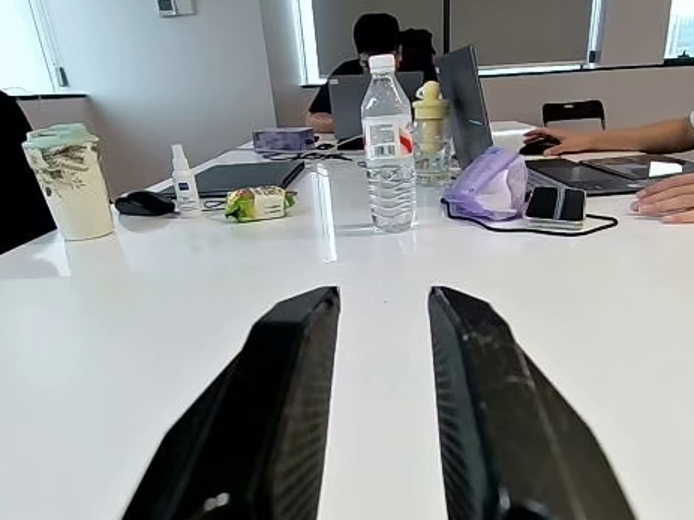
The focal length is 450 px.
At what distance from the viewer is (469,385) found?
6.0 cm

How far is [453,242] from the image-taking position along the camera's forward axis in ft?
1.878

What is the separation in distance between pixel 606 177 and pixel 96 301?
81.3 centimetres

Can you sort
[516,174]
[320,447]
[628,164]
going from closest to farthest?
[320,447] → [516,174] → [628,164]

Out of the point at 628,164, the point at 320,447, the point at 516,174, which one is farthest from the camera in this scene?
the point at 628,164

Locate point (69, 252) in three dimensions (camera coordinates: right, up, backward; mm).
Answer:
(-366, 9, -653)

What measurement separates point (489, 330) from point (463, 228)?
56.8 centimetres

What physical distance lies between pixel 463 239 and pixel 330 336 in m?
0.517

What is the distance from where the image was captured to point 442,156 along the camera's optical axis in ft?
2.778

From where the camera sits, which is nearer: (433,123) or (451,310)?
(451,310)

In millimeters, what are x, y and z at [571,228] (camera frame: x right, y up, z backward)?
(294, 42, -566)

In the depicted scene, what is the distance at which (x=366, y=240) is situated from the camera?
0.611 metres

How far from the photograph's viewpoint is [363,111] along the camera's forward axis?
0.574m

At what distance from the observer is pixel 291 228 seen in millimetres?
686

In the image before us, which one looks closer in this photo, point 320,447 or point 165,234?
point 320,447

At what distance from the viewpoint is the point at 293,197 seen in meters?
0.803

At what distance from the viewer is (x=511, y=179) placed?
2.011 ft

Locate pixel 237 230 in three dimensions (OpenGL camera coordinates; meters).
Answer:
(-0.160, 0.044, -0.697)

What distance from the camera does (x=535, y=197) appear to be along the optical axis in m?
0.612

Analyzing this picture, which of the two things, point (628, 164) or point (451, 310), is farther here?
point (628, 164)

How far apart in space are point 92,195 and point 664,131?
1146 millimetres

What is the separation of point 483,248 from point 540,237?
0.262 feet

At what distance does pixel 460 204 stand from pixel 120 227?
53.2 centimetres
